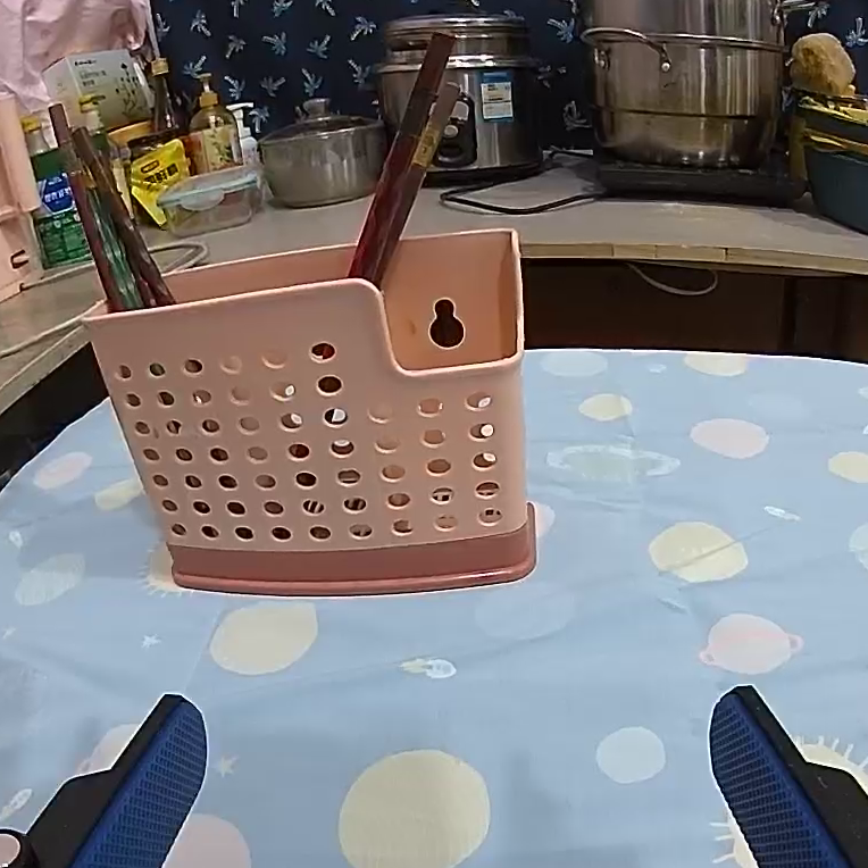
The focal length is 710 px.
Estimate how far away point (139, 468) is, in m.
0.307
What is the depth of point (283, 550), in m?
0.319
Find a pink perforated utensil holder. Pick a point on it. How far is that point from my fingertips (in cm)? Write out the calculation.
Where the fingertips would meet: at (467, 710), depth ≈ 12.9 cm
Pink perforated utensil holder: at (320, 432), depth ≈ 28.0 cm
Forward = object depth - fingertip depth = 28.0 - 12.9 = 15.1 cm
Right of the fingertips ≈ -5.8 cm
Down from the fingertips ≈ -7.0 cm
Distance = sqrt(forward^2 + right^2 + down^2) = sqrt(15.1^2 + (-5.8)^2 + (-7.0)^2) = 17.6 cm
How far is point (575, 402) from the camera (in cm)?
45.3
